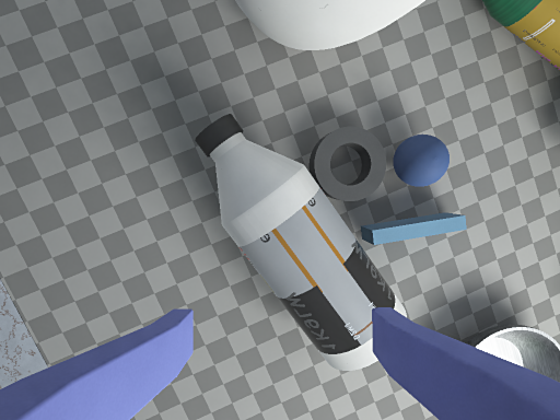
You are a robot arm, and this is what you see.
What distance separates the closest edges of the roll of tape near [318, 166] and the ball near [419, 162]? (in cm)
~0.7 centimeters
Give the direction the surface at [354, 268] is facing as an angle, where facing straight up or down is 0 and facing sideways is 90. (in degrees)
~33 degrees
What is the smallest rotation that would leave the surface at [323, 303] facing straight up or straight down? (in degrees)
~18 degrees
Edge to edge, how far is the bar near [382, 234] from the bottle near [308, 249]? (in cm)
~1.2 centimeters
